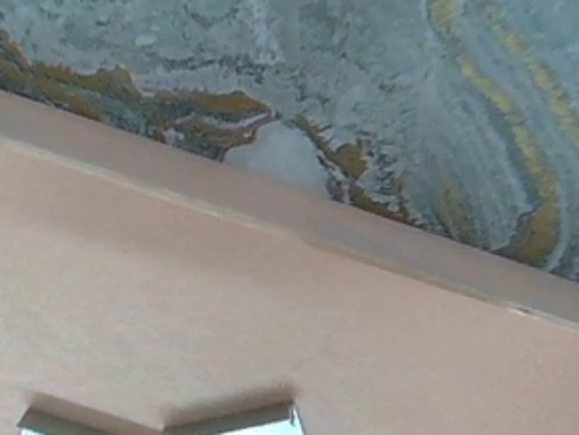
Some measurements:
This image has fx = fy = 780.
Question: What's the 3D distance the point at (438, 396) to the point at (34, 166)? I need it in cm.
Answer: about 7.6 cm

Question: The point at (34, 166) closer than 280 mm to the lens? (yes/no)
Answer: yes

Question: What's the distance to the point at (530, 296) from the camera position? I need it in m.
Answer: about 0.093 m

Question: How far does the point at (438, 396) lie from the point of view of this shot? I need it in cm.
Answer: about 13.1 cm

